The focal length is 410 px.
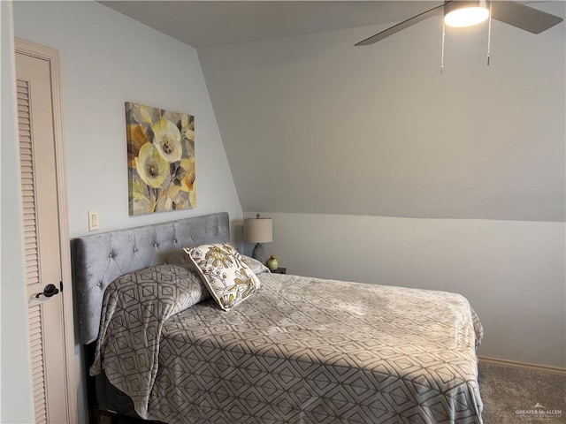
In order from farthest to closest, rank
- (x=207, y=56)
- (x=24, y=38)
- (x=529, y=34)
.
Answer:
(x=207, y=56)
(x=529, y=34)
(x=24, y=38)

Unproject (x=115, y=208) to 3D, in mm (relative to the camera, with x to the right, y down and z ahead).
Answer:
(-1046, -19, 2529)

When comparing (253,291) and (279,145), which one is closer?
(253,291)

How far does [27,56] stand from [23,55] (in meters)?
0.03

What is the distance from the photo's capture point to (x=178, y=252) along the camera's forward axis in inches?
115

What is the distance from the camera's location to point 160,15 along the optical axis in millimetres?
2572

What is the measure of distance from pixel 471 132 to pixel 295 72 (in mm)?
1370

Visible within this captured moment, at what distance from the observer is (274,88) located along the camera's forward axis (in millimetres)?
3227

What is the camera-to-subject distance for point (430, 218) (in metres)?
3.54

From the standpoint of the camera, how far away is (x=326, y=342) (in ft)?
6.58

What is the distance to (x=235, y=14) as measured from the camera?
2525 millimetres

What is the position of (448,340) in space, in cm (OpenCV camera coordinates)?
(83, 64, 202)

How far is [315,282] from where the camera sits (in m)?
3.09

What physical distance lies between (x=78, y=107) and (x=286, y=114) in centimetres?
162

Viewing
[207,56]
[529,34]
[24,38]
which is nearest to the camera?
[24,38]

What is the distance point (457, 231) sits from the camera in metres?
3.46

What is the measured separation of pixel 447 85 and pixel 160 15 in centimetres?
195

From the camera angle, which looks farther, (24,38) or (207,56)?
(207,56)

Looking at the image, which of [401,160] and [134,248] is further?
[401,160]

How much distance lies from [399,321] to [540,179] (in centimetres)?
168

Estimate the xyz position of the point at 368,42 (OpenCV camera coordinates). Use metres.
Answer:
(0.43, -0.85, 2.02)

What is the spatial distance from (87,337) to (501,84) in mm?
2976

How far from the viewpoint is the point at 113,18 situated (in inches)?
98.7
